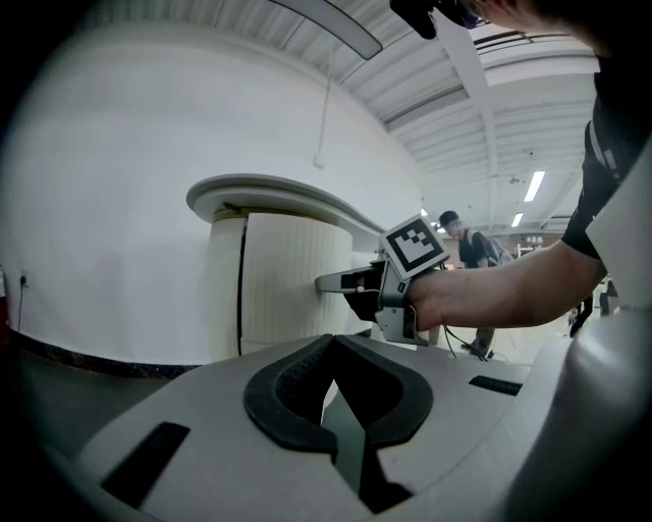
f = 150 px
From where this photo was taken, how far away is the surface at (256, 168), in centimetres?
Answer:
76.3 centimetres
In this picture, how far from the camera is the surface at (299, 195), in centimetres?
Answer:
27.8 centimetres
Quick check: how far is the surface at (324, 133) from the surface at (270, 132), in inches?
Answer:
18.9 inches
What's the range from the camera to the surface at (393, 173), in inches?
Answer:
67.8 inches
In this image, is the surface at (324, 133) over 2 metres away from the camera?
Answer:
no
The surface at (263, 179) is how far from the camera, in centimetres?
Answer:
23.6 centimetres
